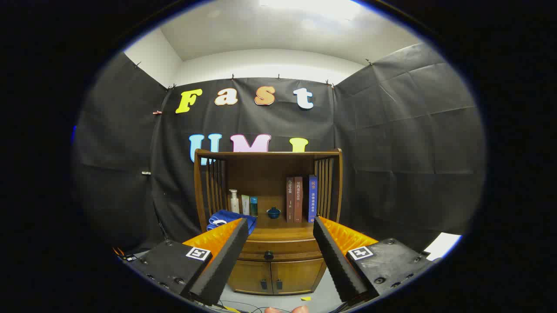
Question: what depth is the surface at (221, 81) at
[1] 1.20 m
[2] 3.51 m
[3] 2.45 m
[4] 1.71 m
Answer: [1]

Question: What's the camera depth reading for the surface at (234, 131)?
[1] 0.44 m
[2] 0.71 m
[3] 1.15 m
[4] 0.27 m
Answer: [3]

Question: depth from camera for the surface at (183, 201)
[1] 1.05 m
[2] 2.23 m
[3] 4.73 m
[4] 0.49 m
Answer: [1]

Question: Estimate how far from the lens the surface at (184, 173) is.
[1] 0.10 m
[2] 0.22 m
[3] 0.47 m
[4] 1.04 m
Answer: [4]

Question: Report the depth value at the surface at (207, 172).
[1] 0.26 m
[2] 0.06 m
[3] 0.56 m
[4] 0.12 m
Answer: [3]

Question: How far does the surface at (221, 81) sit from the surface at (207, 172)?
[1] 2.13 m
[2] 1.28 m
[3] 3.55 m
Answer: [2]

